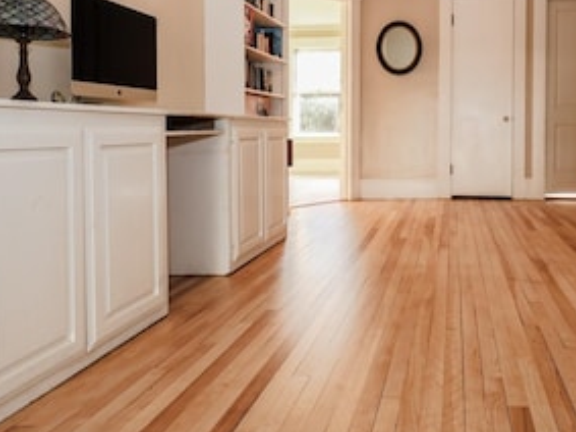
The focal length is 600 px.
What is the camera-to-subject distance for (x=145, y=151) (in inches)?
88.5

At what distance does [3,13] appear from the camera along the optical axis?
207cm

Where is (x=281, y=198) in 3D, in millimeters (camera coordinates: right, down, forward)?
(-17, -120, 3911)

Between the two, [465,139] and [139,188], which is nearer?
[139,188]

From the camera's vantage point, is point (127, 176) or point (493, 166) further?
point (493, 166)

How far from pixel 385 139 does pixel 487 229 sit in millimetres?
2131

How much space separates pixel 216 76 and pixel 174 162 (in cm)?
115

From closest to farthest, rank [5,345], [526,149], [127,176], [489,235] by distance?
[5,345]
[127,176]
[489,235]
[526,149]

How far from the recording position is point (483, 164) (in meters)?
5.73

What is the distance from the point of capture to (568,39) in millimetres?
5408

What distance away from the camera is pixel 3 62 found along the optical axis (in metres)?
2.45

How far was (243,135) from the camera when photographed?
3.19 metres

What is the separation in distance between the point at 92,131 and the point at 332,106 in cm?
751

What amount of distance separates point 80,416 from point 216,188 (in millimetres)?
1516

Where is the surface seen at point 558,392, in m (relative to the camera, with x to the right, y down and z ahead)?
(0.71, 0.46, 1.54)

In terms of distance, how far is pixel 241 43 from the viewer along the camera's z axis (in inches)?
155

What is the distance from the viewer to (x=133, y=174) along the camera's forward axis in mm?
2180

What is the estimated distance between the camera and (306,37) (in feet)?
29.6

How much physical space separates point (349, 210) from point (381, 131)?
1.17 meters

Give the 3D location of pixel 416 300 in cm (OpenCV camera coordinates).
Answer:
(52, 34, 242)

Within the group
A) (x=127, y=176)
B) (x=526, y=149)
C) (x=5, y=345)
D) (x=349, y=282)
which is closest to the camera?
(x=5, y=345)

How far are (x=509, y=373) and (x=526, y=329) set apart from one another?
396 millimetres

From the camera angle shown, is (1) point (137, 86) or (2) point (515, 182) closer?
(1) point (137, 86)
